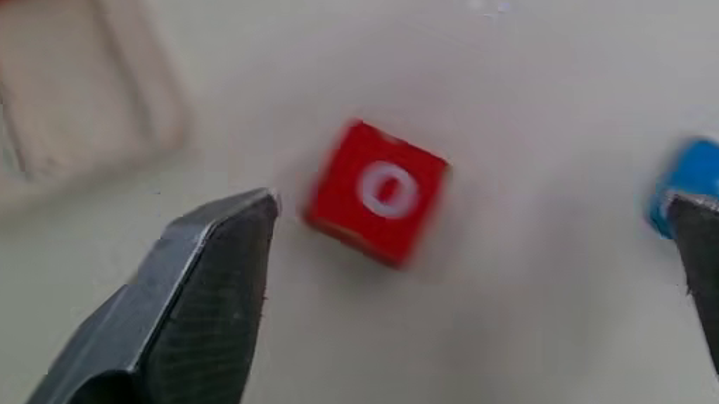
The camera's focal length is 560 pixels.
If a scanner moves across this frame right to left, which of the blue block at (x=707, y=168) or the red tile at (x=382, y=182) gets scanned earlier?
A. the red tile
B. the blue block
B
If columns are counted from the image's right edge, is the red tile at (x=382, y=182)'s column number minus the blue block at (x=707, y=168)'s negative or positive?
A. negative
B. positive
B
